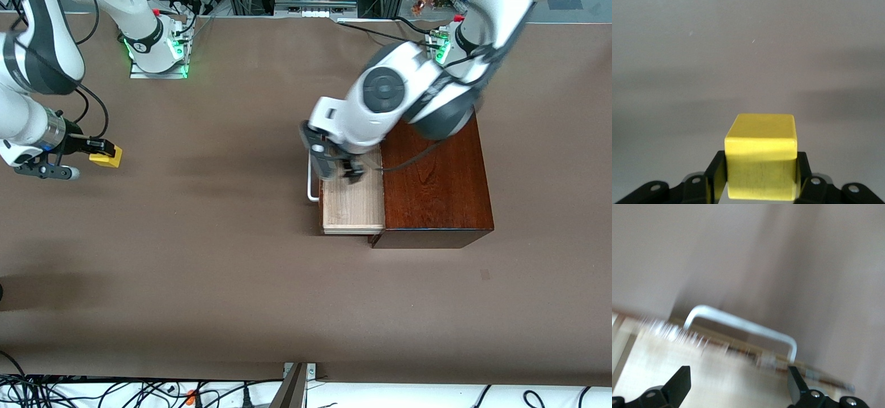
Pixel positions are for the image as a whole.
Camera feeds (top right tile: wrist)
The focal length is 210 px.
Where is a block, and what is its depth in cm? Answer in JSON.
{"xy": [760, 156], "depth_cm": 14.0}
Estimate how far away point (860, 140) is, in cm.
37.8
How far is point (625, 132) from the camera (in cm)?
39.1
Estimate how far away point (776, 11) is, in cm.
31.1
